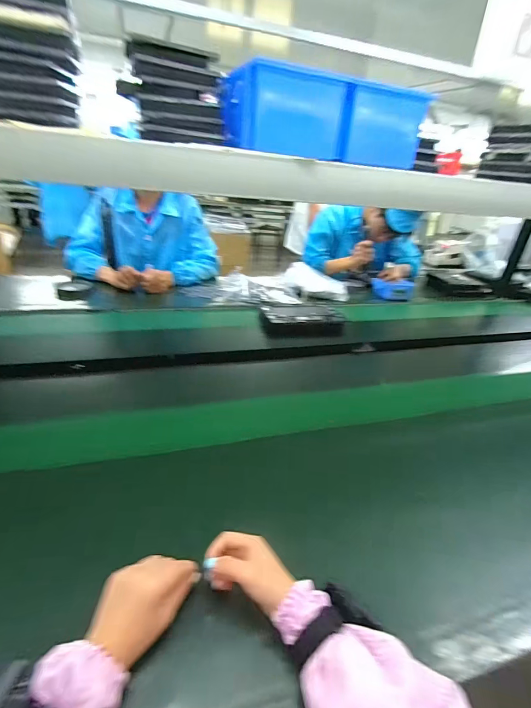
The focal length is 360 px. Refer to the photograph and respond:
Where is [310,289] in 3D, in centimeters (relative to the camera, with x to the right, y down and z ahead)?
(16.6, -23.9, 133.1)

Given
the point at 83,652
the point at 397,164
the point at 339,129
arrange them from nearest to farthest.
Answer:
1. the point at 83,652
2. the point at 339,129
3. the point at 397,164

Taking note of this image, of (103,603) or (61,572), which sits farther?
(61,572)

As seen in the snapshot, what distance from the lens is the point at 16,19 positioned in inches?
23.70

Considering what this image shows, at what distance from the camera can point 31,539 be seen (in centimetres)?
63.3

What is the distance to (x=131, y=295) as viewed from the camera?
1293mm

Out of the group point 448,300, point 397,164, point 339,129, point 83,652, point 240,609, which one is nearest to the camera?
point 83,652

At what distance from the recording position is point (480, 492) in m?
0.65

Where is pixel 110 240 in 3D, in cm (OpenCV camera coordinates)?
(-49.7, -36.4, 115.6)

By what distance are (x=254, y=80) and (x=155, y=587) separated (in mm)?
762

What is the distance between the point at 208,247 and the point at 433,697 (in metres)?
1.38

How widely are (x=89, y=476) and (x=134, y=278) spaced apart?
26.55 inches

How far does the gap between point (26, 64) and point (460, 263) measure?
6.758 ft

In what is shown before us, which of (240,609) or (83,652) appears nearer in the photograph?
(83,652)

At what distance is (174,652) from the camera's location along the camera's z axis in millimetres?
391

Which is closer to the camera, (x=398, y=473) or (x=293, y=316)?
(x=398, y=473)

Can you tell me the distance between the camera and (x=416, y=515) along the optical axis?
0.62 meters

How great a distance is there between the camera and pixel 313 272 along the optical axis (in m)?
1.41

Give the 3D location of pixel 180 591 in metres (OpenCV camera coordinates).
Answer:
(-0.093, 0.260, 0.396)

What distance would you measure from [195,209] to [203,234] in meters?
0.10

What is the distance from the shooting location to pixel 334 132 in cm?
71.4

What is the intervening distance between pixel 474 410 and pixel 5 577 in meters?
0.92

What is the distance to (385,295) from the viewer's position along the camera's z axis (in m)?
1.39
